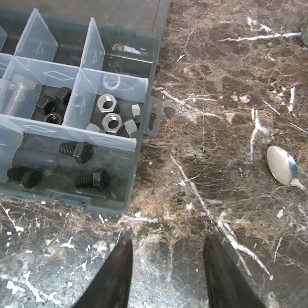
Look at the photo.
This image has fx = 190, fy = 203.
Operator: Distance from the jaw tips to the spoon located at x=283, y=164 along the approach axis? I need it in centimetres. Round it. Format: JSON
Robot: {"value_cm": 13}
Operator: State the lateral offset of the spoon located at x=283, y=164 with respect to the gripper tips. I need it in centimetres. Round it. Format: JSON Count right as positive.
Robot: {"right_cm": 14}
